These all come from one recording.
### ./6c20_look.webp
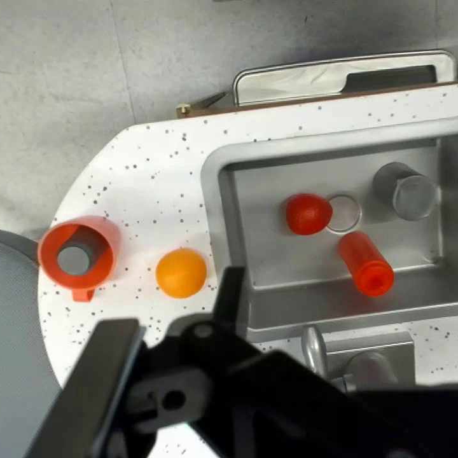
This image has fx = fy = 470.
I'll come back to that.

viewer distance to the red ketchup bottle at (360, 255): 0.407 m
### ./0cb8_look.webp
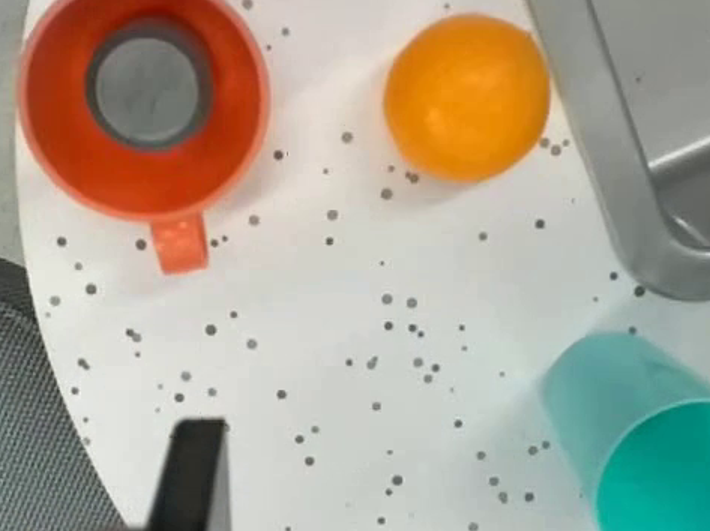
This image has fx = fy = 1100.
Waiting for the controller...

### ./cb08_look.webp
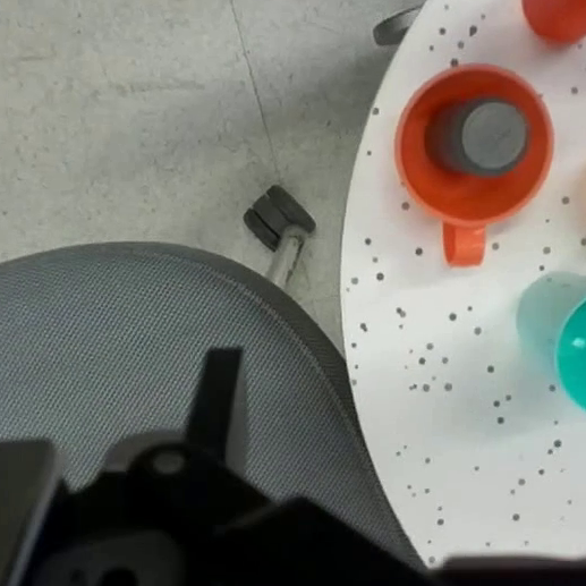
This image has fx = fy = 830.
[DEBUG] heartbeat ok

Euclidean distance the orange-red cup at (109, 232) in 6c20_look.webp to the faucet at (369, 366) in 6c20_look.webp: 0.248 m
